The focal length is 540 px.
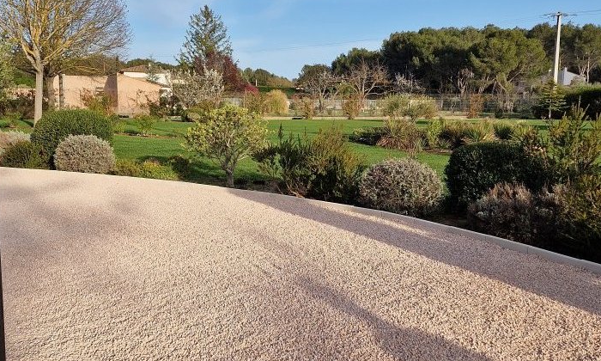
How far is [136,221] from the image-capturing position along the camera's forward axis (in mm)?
7222

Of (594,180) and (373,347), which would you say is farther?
(594,180)

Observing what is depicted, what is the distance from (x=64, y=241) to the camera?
6202 mm

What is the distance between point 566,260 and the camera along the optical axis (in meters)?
5.33

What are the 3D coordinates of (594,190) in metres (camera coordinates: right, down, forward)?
(3.12, 0.10, 5.75)

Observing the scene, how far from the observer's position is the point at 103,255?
18.5 ft

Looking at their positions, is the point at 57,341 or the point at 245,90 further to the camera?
the point at 245,90

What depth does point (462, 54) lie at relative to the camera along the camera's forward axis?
5861 cm

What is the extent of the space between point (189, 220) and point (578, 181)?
15.8ft

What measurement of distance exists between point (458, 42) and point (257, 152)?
56.3 m

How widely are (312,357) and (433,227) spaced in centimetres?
382

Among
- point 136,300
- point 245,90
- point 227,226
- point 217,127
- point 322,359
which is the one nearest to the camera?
point 322,359

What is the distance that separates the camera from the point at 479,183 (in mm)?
7383

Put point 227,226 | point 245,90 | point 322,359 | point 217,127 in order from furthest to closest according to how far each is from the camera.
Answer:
point 245,90 > point 217,127 > point 227,226 > point 322,359

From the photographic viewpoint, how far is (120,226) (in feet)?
22.8

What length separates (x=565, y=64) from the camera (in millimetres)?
68055

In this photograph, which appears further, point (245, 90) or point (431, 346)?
point (245, 90)

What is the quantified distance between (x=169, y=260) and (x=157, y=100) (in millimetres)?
33234

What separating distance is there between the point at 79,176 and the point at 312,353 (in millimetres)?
8809

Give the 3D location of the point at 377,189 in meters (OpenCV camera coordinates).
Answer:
(1.11, 0.13, 7.87)

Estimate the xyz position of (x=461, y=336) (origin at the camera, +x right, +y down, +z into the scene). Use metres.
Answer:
(1.08, 1.04, 3.62)

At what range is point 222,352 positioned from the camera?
3425 millimetres

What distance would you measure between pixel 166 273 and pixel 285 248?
140 cm
